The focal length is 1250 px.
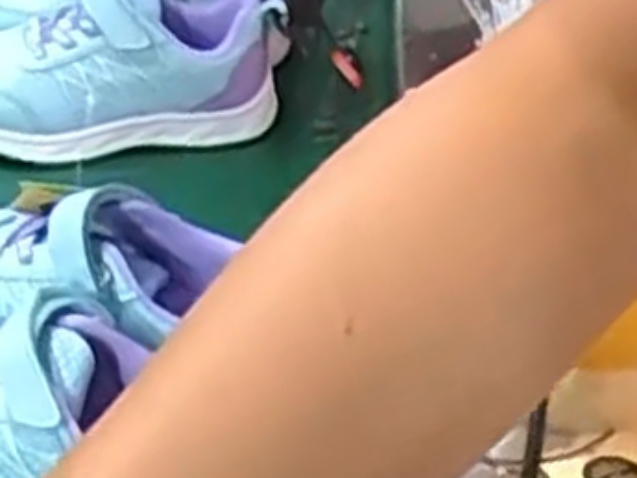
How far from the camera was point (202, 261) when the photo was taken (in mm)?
529

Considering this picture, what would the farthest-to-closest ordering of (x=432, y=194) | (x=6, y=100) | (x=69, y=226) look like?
1. (x=6, y=100)
2. (x=69, y=226)
3. (x=432, y=194)

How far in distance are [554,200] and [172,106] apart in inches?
15.97

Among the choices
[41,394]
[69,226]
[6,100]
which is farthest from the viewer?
[6,100]

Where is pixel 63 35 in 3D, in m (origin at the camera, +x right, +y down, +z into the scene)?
(-0.133, -0.106, 0.642)

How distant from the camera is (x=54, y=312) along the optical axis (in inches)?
17.29

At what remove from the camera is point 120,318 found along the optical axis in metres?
0.47

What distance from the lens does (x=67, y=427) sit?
41.7 centimetres

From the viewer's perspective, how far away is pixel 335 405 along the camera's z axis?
0.845 ft

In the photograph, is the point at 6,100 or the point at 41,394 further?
the point at 6,100

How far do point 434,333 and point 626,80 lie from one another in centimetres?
6.8

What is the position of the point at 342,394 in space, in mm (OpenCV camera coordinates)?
(5, 32, 258)

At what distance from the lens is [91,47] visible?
635mm

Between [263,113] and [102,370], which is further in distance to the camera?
[263,113]

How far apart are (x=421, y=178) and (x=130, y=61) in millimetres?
390

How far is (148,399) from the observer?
10.20 inches

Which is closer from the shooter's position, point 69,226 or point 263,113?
point 69,226

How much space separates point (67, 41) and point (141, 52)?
1.56 inches

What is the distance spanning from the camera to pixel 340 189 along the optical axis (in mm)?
279

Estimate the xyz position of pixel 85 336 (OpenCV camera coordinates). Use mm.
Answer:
(-83, 35, 441)

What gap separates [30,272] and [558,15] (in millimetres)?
275

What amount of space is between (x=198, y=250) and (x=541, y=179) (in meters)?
0.27

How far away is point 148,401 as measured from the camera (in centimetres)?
25.9
